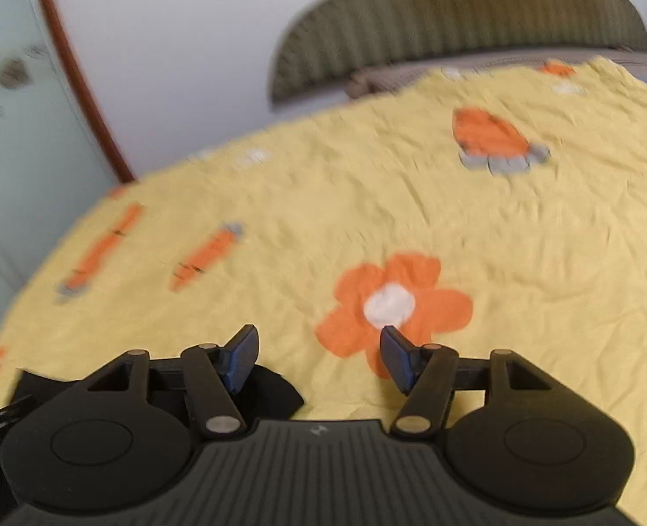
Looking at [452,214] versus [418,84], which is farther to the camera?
[418,84]

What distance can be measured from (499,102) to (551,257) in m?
0.34

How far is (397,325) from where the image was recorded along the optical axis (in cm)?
19.1

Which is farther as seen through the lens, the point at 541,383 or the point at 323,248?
the point at 323,248

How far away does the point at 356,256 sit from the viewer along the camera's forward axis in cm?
24.9

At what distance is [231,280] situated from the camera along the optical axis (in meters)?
0.28

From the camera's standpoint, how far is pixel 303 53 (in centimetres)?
99.6

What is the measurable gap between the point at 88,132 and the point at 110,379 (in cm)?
149.5

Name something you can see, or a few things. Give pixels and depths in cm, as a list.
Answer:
- bedspread (525, 246): 19.7 cm
- pants (273, 390): 15.9 cm

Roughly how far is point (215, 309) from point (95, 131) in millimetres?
1380

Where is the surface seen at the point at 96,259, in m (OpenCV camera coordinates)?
(-0.362, -0.004, 0.422)

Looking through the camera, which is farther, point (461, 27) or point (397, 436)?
point (461, 27)

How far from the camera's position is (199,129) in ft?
3.91

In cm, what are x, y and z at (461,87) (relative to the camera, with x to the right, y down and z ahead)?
(25.2, -31.7, 48.2)

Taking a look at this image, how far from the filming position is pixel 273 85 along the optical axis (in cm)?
107.3

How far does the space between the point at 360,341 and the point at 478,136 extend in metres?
0.29

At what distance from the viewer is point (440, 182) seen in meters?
0.29

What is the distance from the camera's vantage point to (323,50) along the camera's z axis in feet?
3.25
